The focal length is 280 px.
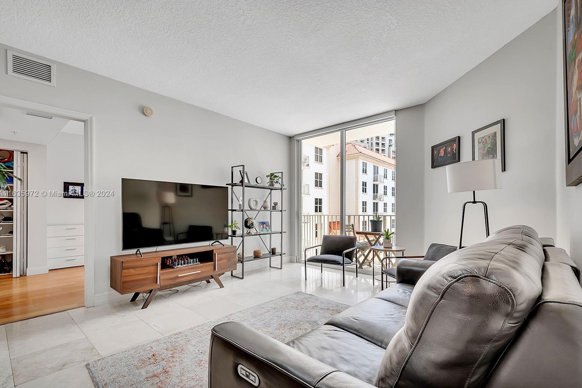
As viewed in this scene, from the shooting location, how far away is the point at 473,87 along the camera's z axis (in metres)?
3.16

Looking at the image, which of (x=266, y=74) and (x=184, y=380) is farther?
(x=266, y=74)

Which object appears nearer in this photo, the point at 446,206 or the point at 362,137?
the point at 446,206

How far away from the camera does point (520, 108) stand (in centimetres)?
255

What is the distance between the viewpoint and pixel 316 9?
7.30ft

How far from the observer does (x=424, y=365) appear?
71 cm

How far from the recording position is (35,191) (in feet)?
16.2

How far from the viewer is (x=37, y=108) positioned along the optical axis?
9.50 ft

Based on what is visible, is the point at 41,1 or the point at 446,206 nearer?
the point at 41,1

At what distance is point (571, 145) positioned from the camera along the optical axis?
1.39 metres

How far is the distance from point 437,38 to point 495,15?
43 cm

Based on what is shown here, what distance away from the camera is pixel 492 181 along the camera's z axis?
2327mm

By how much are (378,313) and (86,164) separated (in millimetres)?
3416

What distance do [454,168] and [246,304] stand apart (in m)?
2.57

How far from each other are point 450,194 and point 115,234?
4.14 metres

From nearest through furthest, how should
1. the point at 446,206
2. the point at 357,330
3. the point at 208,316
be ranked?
the point at 357,330, the point at 208,316, the point at 446,206

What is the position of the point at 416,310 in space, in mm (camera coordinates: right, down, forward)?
(324, 301, 734)

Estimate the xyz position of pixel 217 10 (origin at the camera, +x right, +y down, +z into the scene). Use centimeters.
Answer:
(-58, -144, 223)

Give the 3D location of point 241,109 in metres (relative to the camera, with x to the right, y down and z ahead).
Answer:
(-0.77, -1.32, 4.45)

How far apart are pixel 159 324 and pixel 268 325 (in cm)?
104

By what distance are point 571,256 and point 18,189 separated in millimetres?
6974

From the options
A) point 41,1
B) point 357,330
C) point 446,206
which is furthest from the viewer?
point 446,206

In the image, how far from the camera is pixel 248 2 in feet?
7.02
